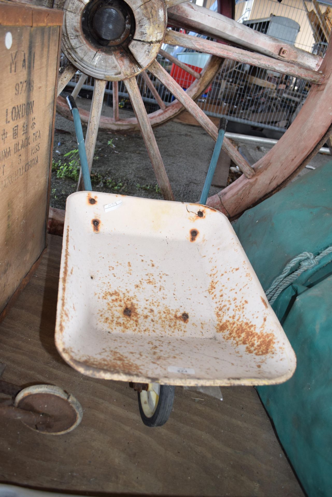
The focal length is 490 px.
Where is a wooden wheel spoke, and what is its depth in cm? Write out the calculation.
Position in the image: (242, 56)
Edges: (166, 35), (323, 78)
Apparent size = √((323 - 166)² + (78 - 35)²) = 163 px
True size ≈ 46.1 cm
Depth = focal length · true size / apparent size = 490 · 46.1 / 163 = 138.6 cm
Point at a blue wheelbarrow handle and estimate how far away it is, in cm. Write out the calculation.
Position in the image: (80, 143)
Edges: (70, 95), (89, 190)
Apparent size = √((89 - 70)² + (190 - 95)²) = 97 px
True size ≈ 25.3 cm
Depth = focal length · true size / apparent size = 490 · 25.3 / 97 = 127.8 cm
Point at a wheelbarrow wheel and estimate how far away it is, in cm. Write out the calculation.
Position in the image: (156, 404)
Edges: (148, 426), (162, 385)
Apparent size = √((162 - 148)² + (426 - 385)²) = 43 px
True size ≈ 8.9 cm
Depth = focal length · true size / apparent size = 490 · 8.9 / 43 = 101.4 cm
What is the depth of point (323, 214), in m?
1.22
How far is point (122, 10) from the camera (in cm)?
125.9
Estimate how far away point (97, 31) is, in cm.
126.7
